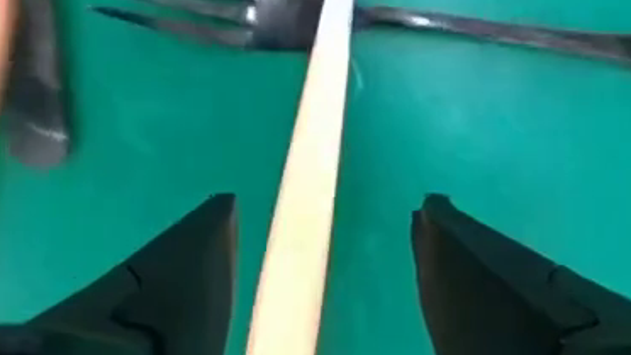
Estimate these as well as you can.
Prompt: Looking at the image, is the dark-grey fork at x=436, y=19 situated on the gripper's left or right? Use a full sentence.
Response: To bring the tool in line with the dark-grey fork at x=436, y=19, nudge it right.

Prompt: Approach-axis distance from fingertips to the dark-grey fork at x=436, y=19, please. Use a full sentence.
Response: Projected onto the approach axis, the distance from the fingertips to the dark-grey fork at x=436, y=19 comes to 6.0 centimetres.

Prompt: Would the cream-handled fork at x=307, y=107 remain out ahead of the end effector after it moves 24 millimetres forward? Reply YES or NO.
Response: YES.

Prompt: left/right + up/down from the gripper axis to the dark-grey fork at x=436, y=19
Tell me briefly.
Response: The gripper should go 3.6 centimetres right and 2.9 centimetres up.

